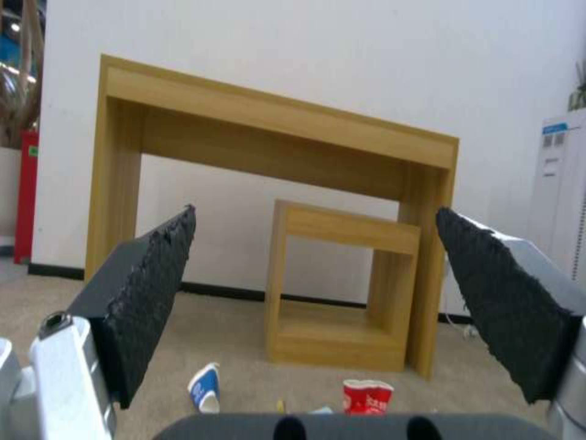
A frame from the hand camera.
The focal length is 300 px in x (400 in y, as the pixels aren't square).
Which one is more in the foreground, the point at (x=259, y=346) or the point at (x=284, y=89)? Format: JSON
Answer:
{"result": "point at (x=259, y=346)"}
Which one is more in the foreground, the point at (x=438, y=401) or the point at (x=199, y=275)? Format: JSON
Answer:
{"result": "point at (x=438, y=401)"}
Which one is more in the foreground, the point at (x=88, y=88) or the point at (x=173, y=366)? Format: JSON
Answer:
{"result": "point at (x=173, y=366)"}
